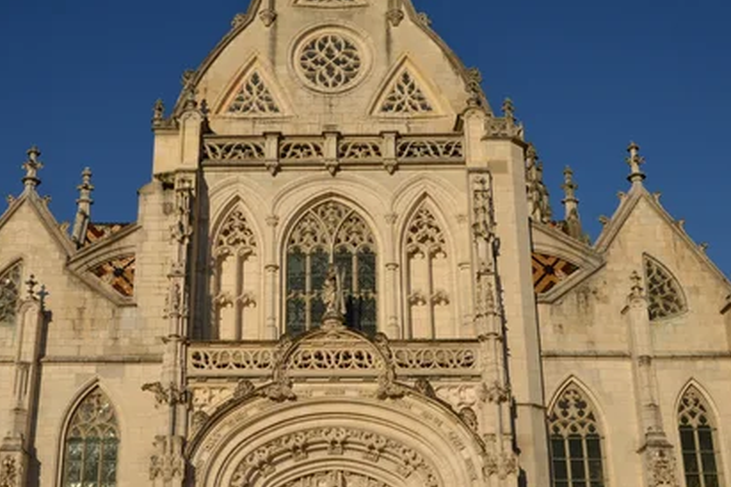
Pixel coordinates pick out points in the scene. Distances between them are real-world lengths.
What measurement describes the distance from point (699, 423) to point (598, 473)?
7.70 feet

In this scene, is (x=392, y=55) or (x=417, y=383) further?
(x=392, y=55)

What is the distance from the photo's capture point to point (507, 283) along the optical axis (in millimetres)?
24412

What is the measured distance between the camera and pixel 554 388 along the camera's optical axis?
23983 mm

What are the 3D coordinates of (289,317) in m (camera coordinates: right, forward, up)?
(-1.56, 24.43, -1.50)

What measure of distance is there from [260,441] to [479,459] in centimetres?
406

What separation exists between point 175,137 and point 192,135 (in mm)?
580

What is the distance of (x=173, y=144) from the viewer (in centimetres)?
2556

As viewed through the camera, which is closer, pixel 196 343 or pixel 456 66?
pixel 196 343

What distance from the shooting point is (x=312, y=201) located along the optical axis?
25.2m

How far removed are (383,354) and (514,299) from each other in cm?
326

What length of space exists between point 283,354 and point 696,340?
8.55m

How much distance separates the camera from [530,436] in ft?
75.2

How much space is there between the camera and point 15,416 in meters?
22.6

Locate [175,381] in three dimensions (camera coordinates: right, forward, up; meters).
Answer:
(-3.53, 22.20, -2.56)

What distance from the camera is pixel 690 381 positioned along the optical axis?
24.3 meters

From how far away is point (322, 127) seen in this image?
26172mm

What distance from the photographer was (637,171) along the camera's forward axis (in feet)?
86.4

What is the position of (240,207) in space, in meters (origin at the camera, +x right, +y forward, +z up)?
(-2.63, 25.14, 0.77)

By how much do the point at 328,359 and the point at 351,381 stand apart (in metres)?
0.59

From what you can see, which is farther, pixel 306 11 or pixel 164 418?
pixel 306 11
